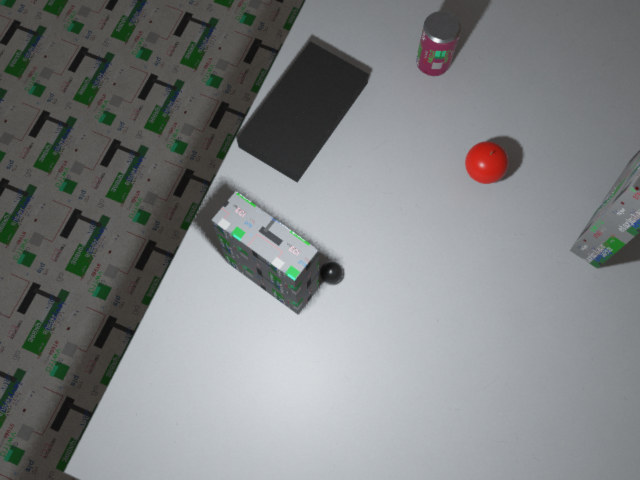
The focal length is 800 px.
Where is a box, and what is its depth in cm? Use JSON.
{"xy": [303, 111], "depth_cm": 145.0}
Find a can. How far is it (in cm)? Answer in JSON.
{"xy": [438, 43], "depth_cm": 140.4}
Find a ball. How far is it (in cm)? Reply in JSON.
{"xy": [331, 272], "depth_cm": 135.0}
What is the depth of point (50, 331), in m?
2.20
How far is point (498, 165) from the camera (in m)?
1.39
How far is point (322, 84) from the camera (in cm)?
146.8
